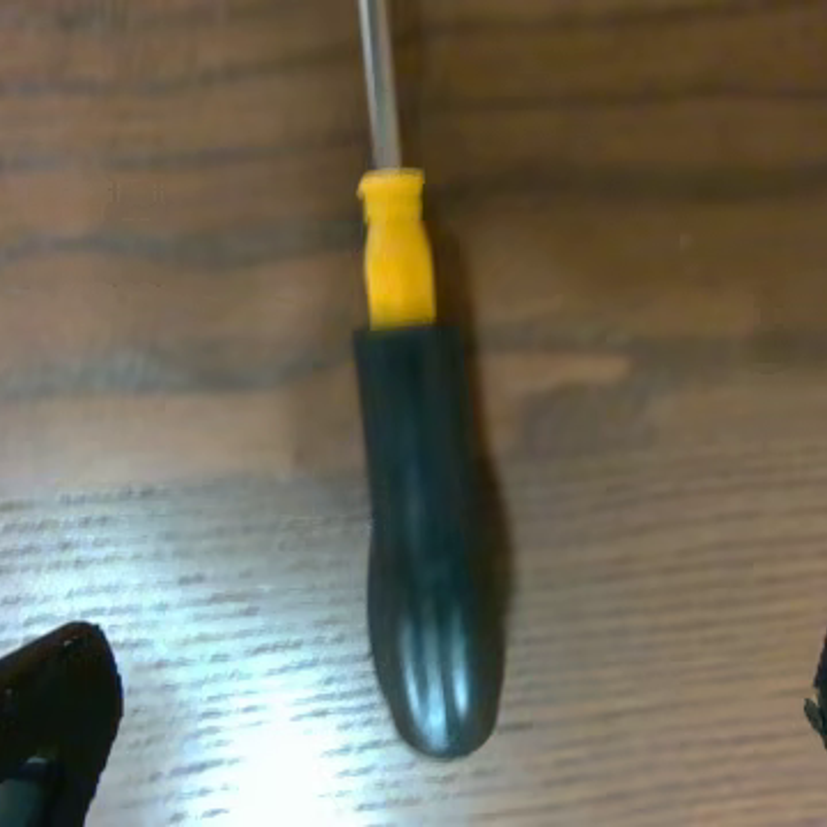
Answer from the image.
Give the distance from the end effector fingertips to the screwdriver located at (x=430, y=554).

3.0 cm

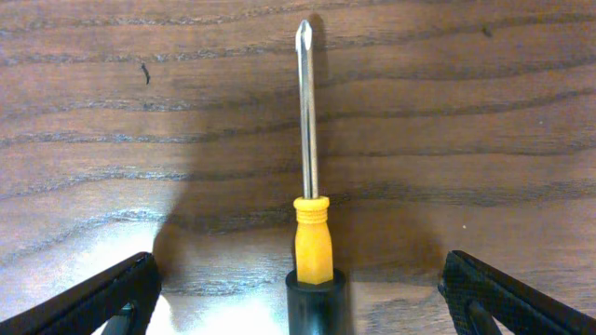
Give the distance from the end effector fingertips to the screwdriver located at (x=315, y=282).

1.0 cm

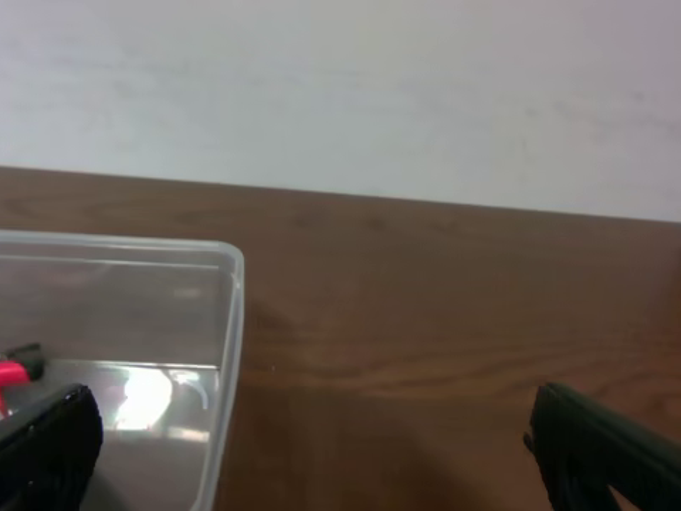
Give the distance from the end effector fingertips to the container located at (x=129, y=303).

23.3 cm

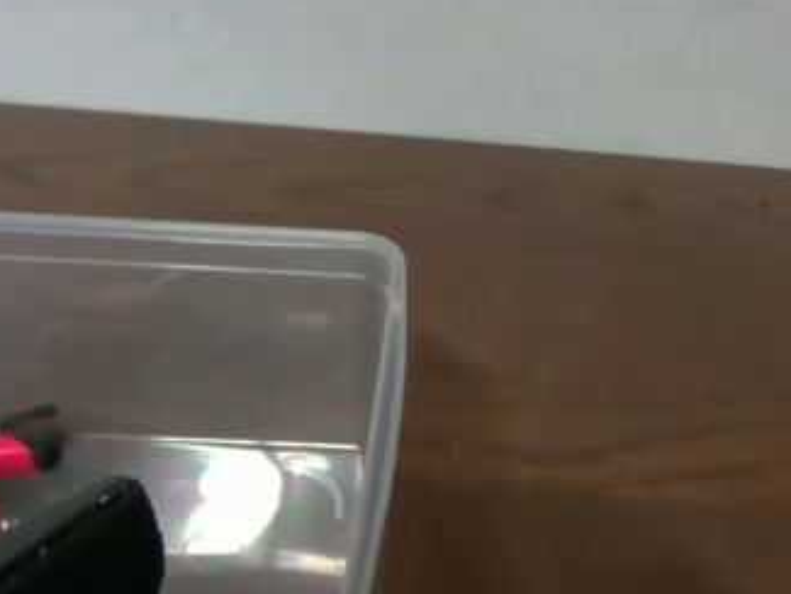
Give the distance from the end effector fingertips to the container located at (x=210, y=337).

23.3 cm

